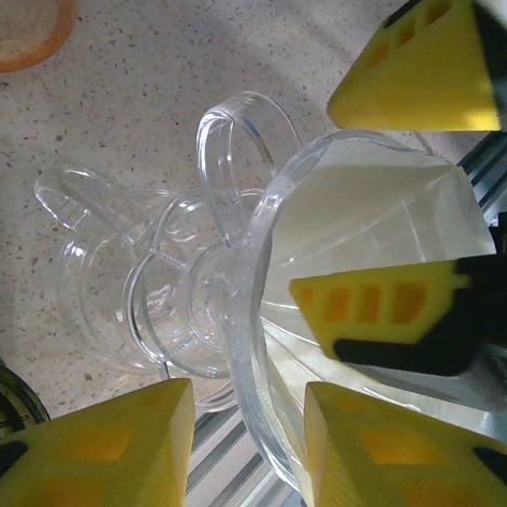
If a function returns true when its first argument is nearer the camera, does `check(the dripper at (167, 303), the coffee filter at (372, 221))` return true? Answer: no
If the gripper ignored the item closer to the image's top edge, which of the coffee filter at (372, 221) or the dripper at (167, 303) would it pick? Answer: the dripper
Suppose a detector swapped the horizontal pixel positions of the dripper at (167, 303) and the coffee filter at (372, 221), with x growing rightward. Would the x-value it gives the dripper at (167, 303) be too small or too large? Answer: too large
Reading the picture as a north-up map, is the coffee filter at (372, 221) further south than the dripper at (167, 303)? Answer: no
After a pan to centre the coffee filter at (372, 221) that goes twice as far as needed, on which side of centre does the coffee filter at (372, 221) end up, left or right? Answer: left
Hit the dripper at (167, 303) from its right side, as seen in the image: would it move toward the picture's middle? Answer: no
